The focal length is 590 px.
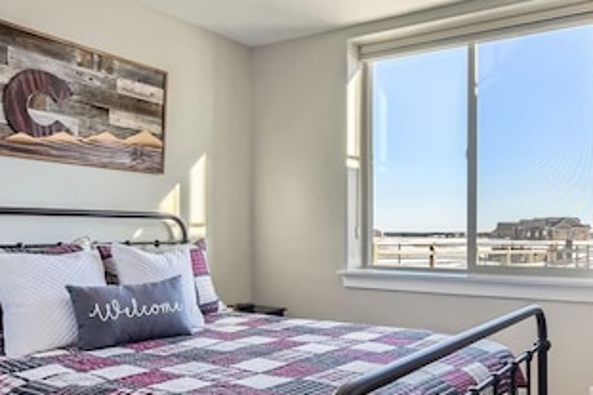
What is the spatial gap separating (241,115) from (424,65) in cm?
129

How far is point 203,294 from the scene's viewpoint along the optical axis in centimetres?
303

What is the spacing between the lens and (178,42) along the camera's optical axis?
369 cm

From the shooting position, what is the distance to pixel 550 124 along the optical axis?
3067 mm

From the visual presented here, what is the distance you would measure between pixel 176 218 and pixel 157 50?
986 millimetres

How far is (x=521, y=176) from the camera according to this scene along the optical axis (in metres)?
3.16

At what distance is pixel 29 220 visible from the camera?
2.91m

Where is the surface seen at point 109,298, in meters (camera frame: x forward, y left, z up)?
(2.36, 0.72, -0.40)

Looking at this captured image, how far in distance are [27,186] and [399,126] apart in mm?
2111

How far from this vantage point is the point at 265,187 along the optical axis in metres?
4.12

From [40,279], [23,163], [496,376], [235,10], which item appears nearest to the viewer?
[496,376]

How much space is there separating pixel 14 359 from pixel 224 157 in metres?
2.11

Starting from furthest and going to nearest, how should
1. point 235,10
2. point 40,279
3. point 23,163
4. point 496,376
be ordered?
point 235,10
point 23,163
point 40,279
point 496,376

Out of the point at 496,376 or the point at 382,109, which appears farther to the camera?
the point at 382,109

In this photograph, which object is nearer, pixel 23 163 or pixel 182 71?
pixel 23 163

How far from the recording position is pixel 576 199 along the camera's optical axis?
2.96 meters

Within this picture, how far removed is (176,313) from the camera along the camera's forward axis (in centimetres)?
253

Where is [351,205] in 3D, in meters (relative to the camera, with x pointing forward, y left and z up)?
(3.77, -0.37, -0.05)

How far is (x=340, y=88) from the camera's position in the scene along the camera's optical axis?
3.79m

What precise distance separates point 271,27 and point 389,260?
65.0 inches

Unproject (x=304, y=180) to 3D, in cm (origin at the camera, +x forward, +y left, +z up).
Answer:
(392, -6, 11)

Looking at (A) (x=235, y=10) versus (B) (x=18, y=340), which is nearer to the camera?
(B) (x=18, y=340)

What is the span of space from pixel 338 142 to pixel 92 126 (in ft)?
4.77
